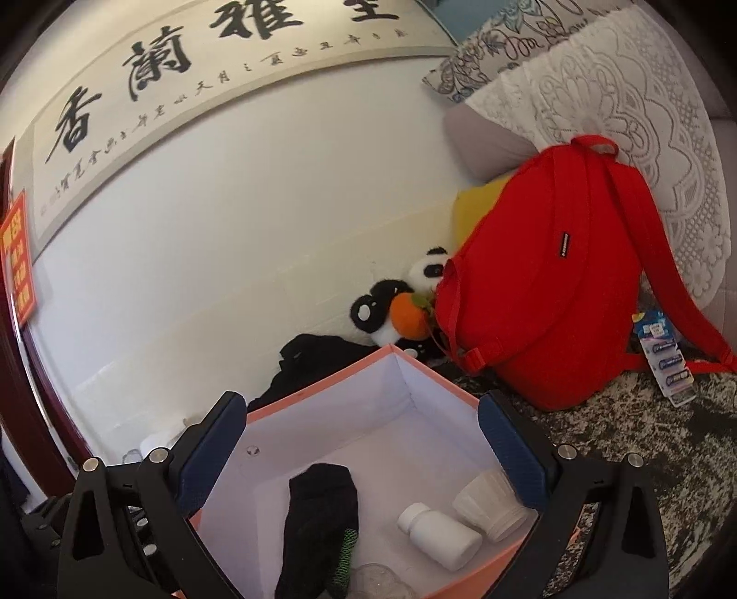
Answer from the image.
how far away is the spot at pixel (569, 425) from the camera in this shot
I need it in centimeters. Approx. 27.0 cm
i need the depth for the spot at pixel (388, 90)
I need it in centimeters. Approx. 66.4 cm
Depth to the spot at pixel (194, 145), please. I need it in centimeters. Approx. 57.8 cm
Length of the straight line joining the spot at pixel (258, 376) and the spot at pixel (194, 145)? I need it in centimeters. Approx. 67.1 cm
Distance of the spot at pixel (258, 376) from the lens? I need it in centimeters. Approx. 71.4 cm
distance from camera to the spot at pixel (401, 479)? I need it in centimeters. Approx. 31.1 cm
